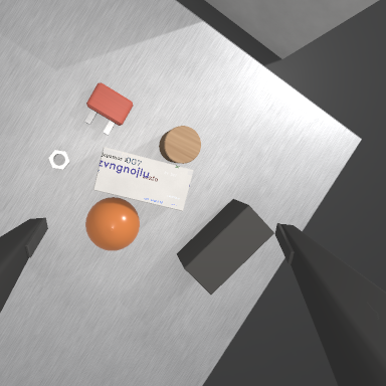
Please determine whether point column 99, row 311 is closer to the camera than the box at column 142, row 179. no
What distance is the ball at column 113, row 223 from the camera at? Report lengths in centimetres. 31.9
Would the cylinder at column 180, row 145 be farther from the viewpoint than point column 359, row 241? no
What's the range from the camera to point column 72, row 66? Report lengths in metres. 0.347
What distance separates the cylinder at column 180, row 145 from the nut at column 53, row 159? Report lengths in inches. 5.5
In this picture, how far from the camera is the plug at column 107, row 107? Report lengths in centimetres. 34.4
